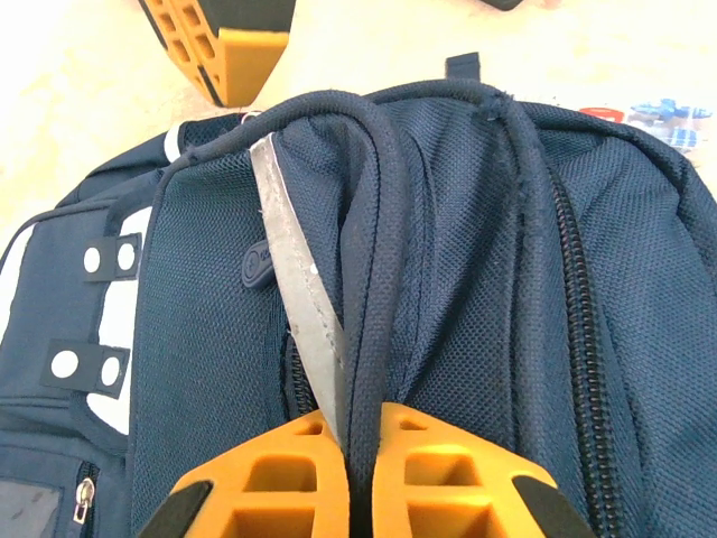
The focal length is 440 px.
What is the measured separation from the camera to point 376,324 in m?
0.080

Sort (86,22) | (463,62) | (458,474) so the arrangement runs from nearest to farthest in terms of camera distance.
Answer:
(458,474)
(463,62)
(86,22)

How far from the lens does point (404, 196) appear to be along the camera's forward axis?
0.090m

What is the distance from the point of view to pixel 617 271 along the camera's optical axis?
0.126 m

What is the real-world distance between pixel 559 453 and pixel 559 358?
0.019 meters

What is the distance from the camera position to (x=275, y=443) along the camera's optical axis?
2.91 inches

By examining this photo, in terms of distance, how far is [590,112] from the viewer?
0.891 feet

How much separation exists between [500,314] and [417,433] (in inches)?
1.35

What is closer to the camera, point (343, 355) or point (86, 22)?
point (343, 355)

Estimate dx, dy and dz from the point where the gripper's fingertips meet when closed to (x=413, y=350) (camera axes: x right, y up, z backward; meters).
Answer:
(0.012, 0.016, -0.009)

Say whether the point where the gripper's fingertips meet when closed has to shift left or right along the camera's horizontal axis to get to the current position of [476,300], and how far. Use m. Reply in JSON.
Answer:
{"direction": "right", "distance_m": 0.026}

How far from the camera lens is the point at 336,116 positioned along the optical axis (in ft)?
0.346

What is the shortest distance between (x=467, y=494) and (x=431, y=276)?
0.187 feet

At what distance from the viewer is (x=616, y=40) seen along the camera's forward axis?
0.954 feet

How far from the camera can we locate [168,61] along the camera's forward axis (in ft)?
1.442

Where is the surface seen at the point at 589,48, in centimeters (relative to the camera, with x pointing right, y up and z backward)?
(15.9, 14.9, -29.5)

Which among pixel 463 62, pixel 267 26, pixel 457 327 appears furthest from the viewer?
pixel 463 62

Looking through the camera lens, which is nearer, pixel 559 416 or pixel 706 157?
pixel 559 416

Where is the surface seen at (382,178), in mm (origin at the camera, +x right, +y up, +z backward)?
(6, 19, -91)

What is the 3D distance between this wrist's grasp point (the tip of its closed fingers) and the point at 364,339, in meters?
0.026

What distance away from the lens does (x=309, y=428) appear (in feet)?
0.262

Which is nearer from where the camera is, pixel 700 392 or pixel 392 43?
pixel 700 392

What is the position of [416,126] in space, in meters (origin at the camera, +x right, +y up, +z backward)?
(0.018, 0.041, -0.125)

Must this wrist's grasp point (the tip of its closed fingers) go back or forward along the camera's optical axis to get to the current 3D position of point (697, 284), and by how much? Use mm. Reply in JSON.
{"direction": "forward", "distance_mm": 34}

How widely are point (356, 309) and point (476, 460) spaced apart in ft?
0.107

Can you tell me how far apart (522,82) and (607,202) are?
20.0 centimetres
